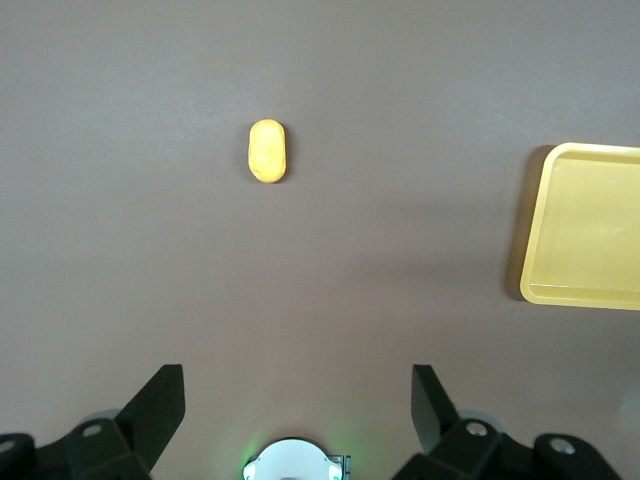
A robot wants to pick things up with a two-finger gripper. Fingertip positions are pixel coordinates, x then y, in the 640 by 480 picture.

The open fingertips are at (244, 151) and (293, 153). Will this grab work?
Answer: Yes

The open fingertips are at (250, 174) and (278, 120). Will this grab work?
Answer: Yes

